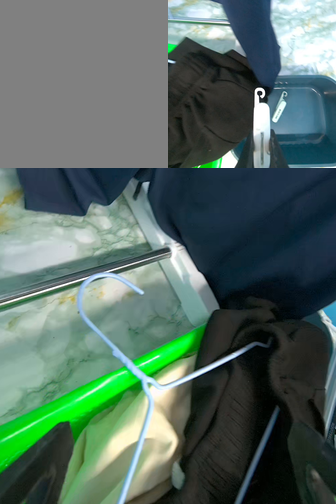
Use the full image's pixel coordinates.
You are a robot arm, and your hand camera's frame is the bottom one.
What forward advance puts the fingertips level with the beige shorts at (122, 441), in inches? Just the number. 2.1
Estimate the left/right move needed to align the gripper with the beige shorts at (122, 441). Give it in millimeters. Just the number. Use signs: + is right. -43
